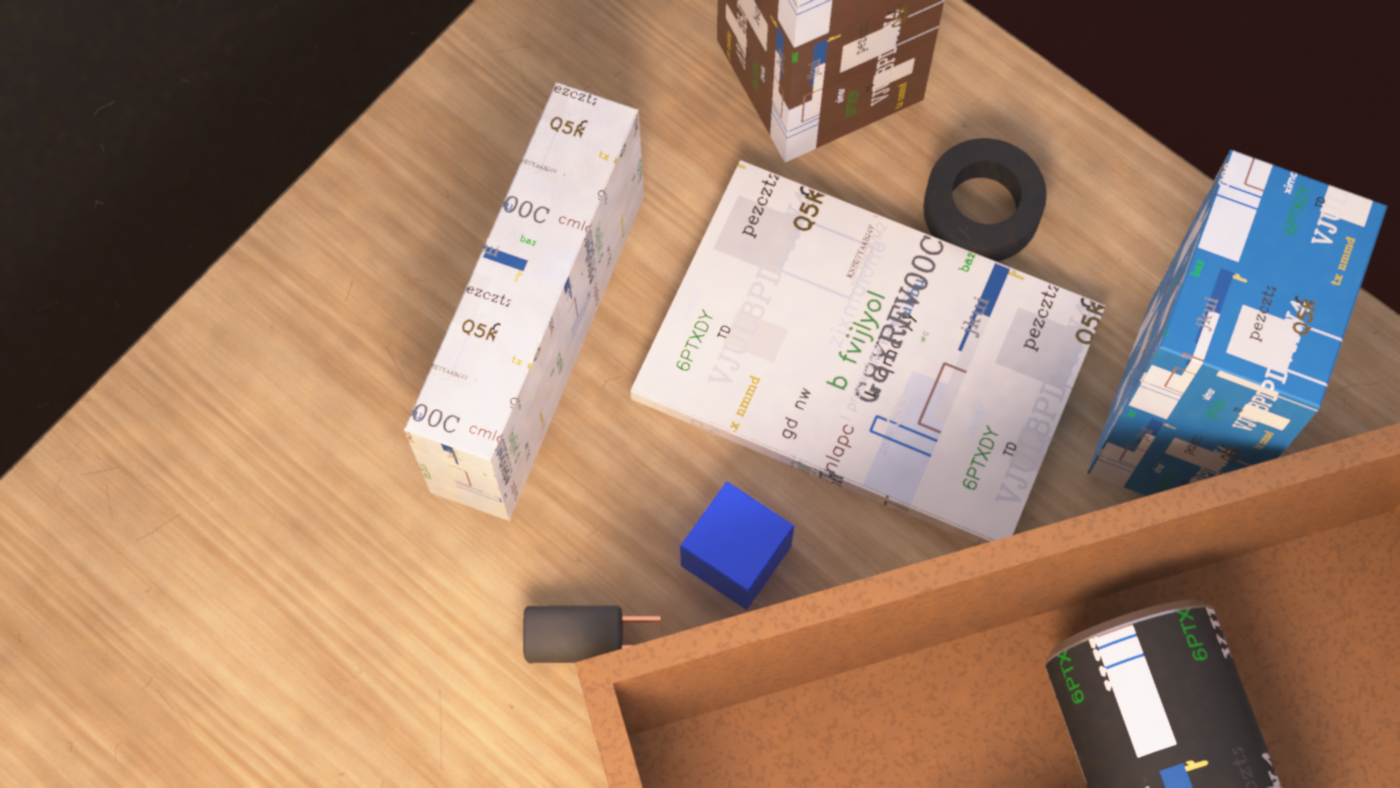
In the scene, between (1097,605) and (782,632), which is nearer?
(782,632)

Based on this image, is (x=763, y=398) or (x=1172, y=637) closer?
(x=1172, y=637)

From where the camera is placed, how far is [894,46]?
96.3cm

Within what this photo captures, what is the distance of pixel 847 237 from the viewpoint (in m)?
0.999

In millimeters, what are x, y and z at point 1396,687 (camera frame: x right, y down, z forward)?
(302, 127, 939)

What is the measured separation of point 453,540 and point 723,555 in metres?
0.126

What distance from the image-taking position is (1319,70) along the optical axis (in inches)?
58.43

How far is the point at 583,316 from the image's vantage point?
972 millimetres

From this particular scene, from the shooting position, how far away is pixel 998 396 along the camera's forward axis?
973 mm

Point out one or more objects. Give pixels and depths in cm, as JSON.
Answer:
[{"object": "box", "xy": [529, 303], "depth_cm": 90.2}, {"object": "cube", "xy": [736, 545], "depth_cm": 92.7}]

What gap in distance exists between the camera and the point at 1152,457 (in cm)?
92.4

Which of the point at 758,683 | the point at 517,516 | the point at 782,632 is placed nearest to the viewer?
the point at 782,632

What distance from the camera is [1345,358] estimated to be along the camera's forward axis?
99.2 cm

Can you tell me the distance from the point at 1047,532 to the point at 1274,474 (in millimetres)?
93

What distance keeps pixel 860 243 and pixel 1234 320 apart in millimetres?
222

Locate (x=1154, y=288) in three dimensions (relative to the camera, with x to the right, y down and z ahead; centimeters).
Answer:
(21.1, -4.9, 100.3)

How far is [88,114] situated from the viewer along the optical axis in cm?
108.5

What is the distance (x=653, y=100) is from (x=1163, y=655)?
14.28 inches
